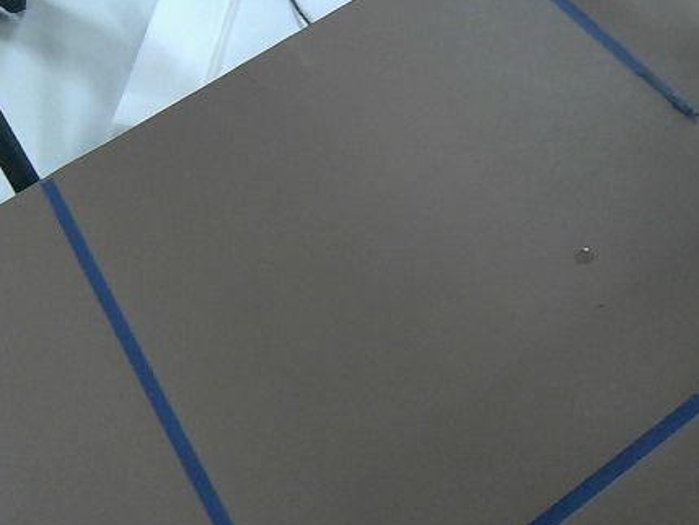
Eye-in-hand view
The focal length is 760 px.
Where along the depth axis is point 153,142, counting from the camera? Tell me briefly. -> Close to 572 millimeters.
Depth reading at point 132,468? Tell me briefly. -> Approximately 469 millimeters.
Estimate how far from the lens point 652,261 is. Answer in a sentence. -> The camera is 471 millimeters from point 652,261.
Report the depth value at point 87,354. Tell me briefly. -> Looks like 506 millimeters.
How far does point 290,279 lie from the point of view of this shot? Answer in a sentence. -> That's 506 millimeters.
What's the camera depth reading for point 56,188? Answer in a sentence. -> Its depth is about 568 millimeters.
